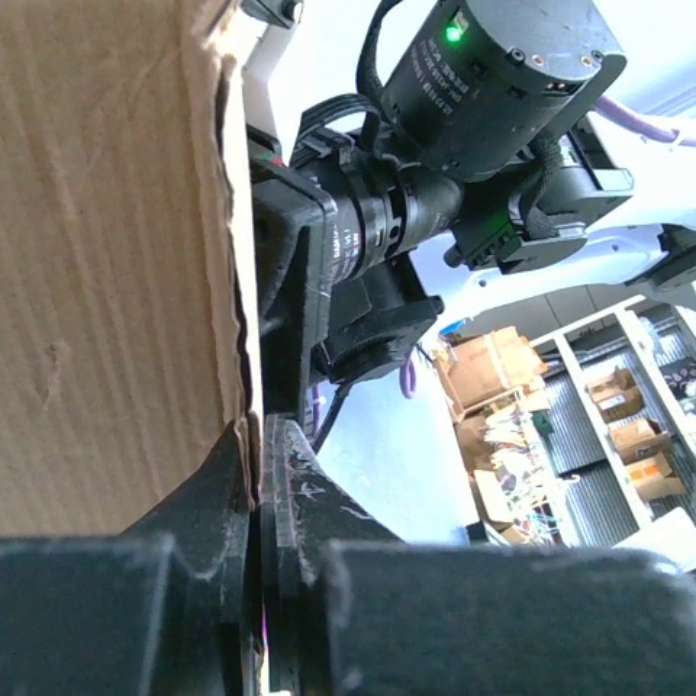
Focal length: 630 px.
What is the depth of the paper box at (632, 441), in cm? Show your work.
True span: about 26.6 cm
Endpoints: (615, 448), (662, 430)
Apparent span = sqrt((662 - 615)^2 + (448 - 430)^2) = 50 px
Depth = focal length * true span / apparent span = 630 * 26.6 / 50 = 335.2 cm
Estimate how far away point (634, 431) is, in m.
3.25
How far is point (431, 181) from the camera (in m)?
0.26
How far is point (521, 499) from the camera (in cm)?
280.9
